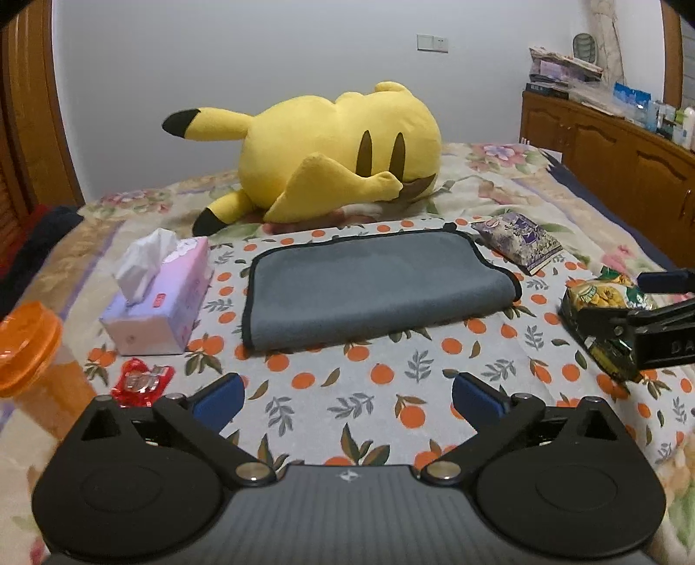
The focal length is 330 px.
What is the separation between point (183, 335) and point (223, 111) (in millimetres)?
405

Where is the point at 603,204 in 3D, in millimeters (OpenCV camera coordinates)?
(698, -267, 662)

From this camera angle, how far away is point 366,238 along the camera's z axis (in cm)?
45.2

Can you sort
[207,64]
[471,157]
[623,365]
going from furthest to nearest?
[207,64] → [471,157] → [623,365]

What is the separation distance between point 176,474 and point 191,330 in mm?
302

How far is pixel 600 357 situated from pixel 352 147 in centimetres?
48.3

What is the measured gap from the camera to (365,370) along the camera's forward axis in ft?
0.920

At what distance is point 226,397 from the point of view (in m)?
0.123

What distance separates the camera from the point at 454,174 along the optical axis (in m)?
0.734

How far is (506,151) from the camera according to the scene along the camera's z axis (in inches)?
33.69

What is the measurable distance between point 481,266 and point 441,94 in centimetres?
147.0

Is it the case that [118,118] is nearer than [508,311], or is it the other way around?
[508,311]

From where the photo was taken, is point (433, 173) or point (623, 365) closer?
point (623, 365)

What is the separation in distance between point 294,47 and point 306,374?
152.0cm

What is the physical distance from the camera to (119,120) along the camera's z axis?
1.120m

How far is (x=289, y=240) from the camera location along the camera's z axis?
474 mm

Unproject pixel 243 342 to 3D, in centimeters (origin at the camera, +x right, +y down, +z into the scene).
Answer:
(-10.0, 3.8, 28.9)

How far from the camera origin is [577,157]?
3.847ft

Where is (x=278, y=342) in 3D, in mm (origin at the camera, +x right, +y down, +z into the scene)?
(-67, 38, 295)

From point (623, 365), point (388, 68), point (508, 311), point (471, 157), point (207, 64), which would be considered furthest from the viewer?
point (388, 68)

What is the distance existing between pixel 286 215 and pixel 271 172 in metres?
0.077

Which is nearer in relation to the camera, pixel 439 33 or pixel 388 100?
pixel 388 100

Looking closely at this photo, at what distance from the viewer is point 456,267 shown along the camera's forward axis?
37.9 centimetres
